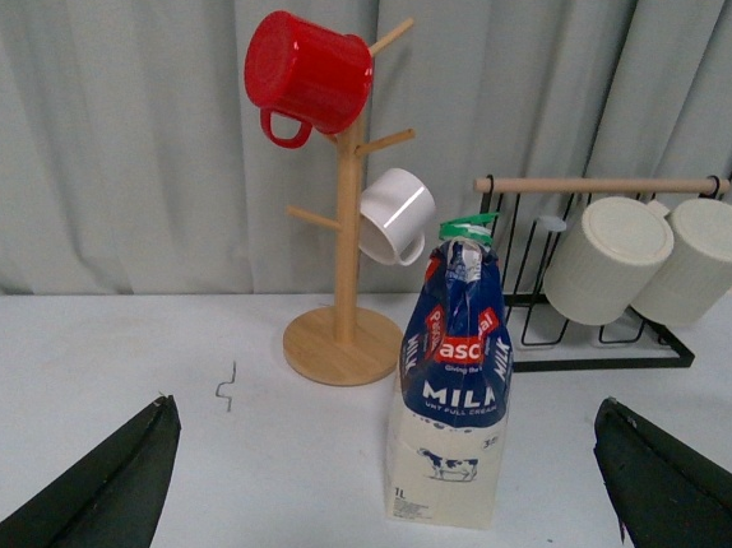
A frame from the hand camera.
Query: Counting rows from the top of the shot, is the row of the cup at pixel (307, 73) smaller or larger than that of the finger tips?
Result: The row number is smaller for the cup at pixel (307, 73).
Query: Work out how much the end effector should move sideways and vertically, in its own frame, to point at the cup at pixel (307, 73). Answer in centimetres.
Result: Move 2.4 cm left and 2.7 cm up.
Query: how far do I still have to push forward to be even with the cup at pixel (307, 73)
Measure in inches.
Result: Roughly 11.6 in ahead of the tips.
